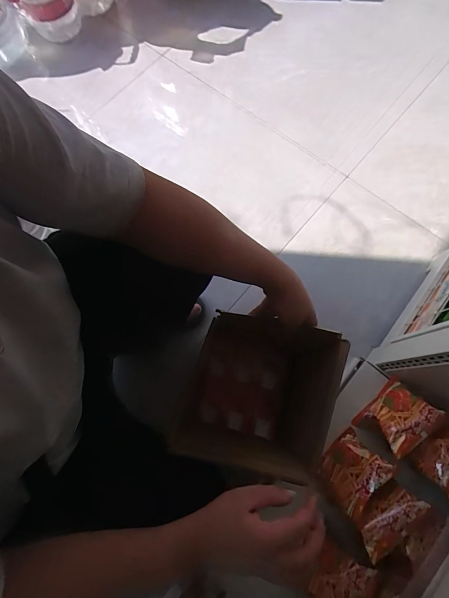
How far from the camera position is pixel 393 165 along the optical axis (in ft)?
3.439

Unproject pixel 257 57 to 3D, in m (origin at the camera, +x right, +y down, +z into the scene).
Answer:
(0.116, -0.858, 1.163)

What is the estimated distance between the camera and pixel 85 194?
33.6 cm

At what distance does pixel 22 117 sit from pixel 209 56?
119.1 cm

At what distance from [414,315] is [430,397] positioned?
0.196 metres

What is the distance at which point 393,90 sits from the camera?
3.715ft

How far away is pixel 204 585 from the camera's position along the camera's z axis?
0.640 metres

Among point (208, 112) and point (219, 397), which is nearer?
point (219, 397)

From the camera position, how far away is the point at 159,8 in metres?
1.267

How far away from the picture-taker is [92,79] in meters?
1.244

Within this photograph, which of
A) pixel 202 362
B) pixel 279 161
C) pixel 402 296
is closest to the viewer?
pixel 202 362

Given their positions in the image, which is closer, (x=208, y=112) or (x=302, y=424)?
(x=302, y=424)

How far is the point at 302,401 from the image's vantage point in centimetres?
74.1

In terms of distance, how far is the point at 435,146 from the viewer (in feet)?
3.482

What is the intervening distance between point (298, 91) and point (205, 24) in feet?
1.564

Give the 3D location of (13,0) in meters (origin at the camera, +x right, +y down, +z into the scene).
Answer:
(-0.739, -1.043, 1.151)

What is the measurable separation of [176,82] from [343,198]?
74.8 cm

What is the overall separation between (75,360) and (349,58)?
1370 mm

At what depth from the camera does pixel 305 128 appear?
3.636ft

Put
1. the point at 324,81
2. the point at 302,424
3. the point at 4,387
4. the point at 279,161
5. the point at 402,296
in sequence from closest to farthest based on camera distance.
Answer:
1. the point at 4,387
2. the point at 302,424
3. the point at 402,296
4. the point at 279,161
5. the point at 324,81

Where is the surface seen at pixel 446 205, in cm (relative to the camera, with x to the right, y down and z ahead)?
(67.5, -28.3, 99.4)

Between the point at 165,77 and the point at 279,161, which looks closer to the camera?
the point at 279,161

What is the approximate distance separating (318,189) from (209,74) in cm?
59.4
